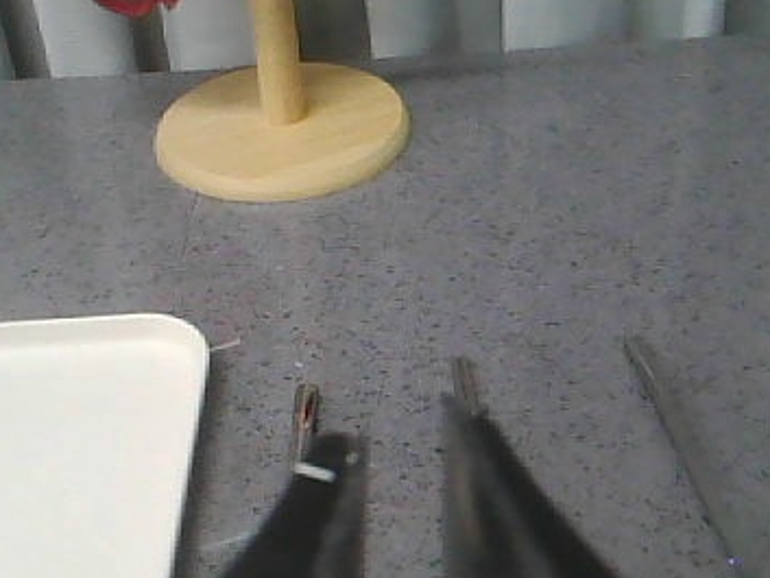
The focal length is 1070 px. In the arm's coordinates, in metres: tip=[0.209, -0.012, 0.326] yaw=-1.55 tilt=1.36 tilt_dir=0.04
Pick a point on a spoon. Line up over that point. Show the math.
Spoon: at (686, 448)
Going straight down, the gripper lands: below the picture
Offset right in the picture ≈ 0.088 m
Offset up in the picture ≈ 0.219 m
Picture right, in the arm's axes = (cos(yaw), sin(yaw)) = (cos(-1.55), sin(-1.55)) = (0.021, -1.000)
Picture up, in the arm's axes = (-sin(yaw), cos(yaw)) = (1.000, 0.021)
Move = offset right × picture right + offset up × picture up = 0.088 × (0.021, -1.000) + 0.219 × (1.000, 0.021) = (0.221, -0.083) m
Goal = tip + move = (0.209, -0.012) + (0.221, -0.083) = (0.430, -0.095) m
Length of the move = √(0.221² + (-0.083)²) = 0.236 m
Already lined up (within 0.02 m)? 0.236 ≥ 0.02, so no
